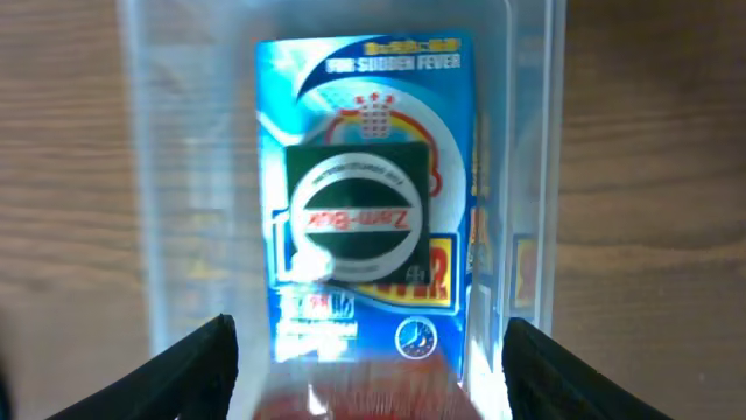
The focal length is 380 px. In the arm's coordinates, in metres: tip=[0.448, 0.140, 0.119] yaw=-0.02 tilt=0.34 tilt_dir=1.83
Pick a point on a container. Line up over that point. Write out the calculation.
Container: at (190, 39)
Spot straight below the gripper: (388, 262)
Gap right in the image ≈ -0.117 m
Gap up in the image ≈ 0.120 m
Image right, in the arm's axes = (cos(yaw), sin(yaw)) = (cos(-0.02), sin(-0.02)) = (1.000, -0.020)
Image up, in the arm's axes = (-sin(yaw), cos(yaw)) = (0.020, 1.000)
Move = gap right * image right + gap up * image up = -0.117 * (1.000, -0.020) + 0.120 * (0.020, 1.000) = (-0.115, 0.122) m
Target = tip + move = (0.448, 0.140) + (-0.115, 0.122) = (0.333, 0.262) m
Length of the move = sqrt((-0.115)^2 + 0.122^2) = 0.168 m
Lined up before the move (within 0.02 m)? 0.168 >= 0.02, so no
